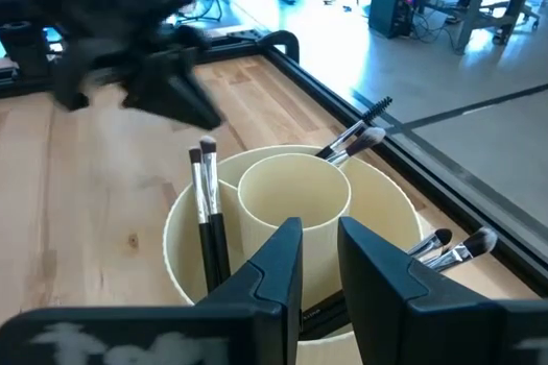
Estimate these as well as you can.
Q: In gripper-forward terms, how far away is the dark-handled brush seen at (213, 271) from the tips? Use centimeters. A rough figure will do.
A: 7 cm along the approach axis.
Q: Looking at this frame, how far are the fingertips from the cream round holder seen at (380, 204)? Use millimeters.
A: About 131 mm from the cream round holder seen at (380, 204).
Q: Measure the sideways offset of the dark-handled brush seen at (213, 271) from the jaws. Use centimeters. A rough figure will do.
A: 6 cm left, roughly.
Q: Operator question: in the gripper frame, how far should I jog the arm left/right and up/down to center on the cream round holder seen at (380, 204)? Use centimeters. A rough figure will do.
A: The alignment correction needed for the cream round holder seen at (380, 204) in the tool frame is 5 cm right and 4 cm down.
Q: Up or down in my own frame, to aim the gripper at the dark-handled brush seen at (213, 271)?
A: In the end effector's frame, pointing straight at the dark-handled brush seen at (213, 271) requires the gripper to move down.
